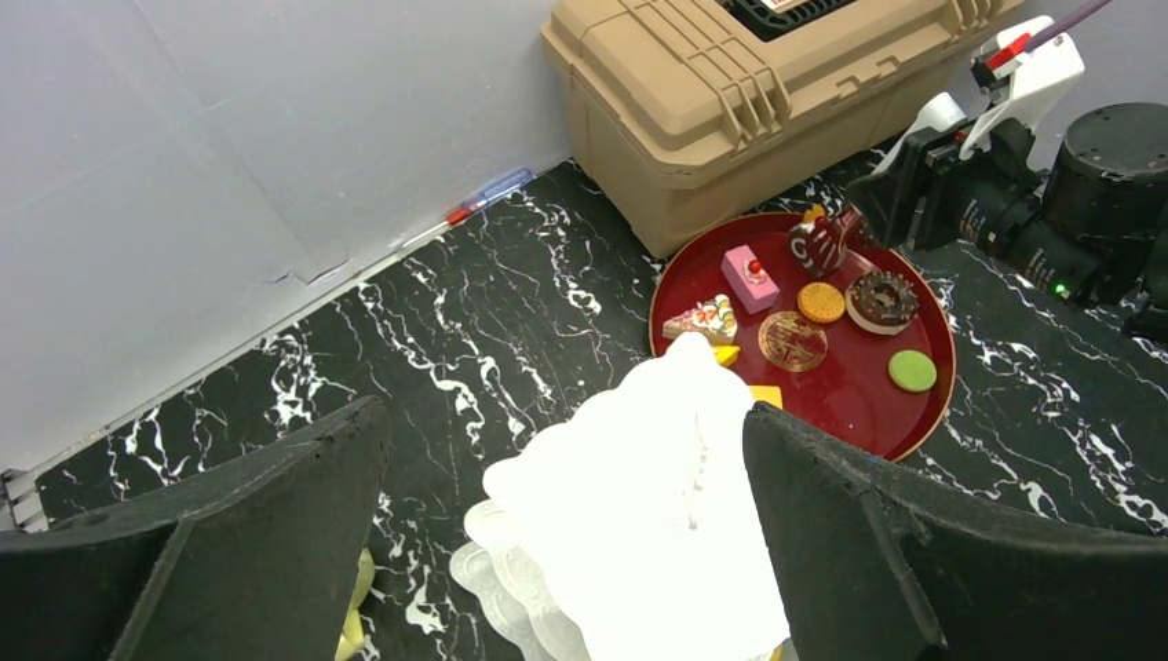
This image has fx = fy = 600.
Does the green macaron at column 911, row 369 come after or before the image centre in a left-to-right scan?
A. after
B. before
A.
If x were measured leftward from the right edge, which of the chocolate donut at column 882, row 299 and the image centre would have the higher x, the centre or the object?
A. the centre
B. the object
A.
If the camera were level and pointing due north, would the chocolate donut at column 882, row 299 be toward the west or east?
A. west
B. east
B.
